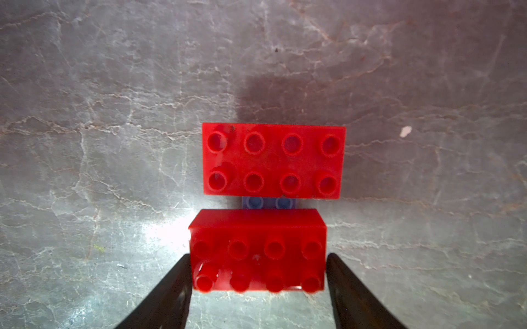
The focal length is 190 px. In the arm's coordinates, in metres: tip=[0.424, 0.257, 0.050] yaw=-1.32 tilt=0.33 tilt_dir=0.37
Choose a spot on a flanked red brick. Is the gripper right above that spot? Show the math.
Flanked red brick: pixel (257, 228)
Where the gripper would land: (261, 266)
Offset right in the picture ~ -0.002 m
Offset up in the picture ~ 0.021 m
Picture right, in the arm's axes = (cos(yaw), sin(yaw)) = (cos(-1.32), sin(-1.32)) = (0.248, -0.969)
Picture up, in the arm's axes = (-sin(yaw), cos(yaw)) = (0.969, 0.248)
Move = offset right * picture right + offset up * picture up = -0.002 * (0.248, -0.969) + 0.021 * (0.969, 0.248) = (0.020, 0.007) m
Target = tip + move = (0.424, 0.257) + (0.020, 0.007) = (0.444, 0.264) m
Distance to move = sqrt(0.020**2 + 0.007**2) = 0.021 m
Lined up (within 0.02 m)? 0.021 >= 0.02, so no
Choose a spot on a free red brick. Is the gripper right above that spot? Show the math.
Free red brick: pixel (273, 161)
Where the gripper would land: (261, 266)
Offset right in the picture ~ 0.005 m
Offset up in the picture ~ 0.051 m
Picture right, in the arm's axes = (cos(yaw), sin(yaw)) = (cos(-1.32), sin(-1.32)) = (0.248, -0.969)
Picture up, in the arm's axes = (-sin(yaw), cos(yaw)) = (0.969, 0.248)
Move = offset right * picture right + offset up * picture up = 0.005 * (0.248, -0.969) + 0.051 * (0.969, 0.248) = (0.051, 0.008) m
Target = tip + move = (0.424, 0.257) + (0.051, 0.008) = (0.475, 0.265) m
Distance to move = sqrt(0.051**2 + 0.008**2) = 0.052 m
Lined up (within 0.02 m)? 0.052 >= 0.02, so no
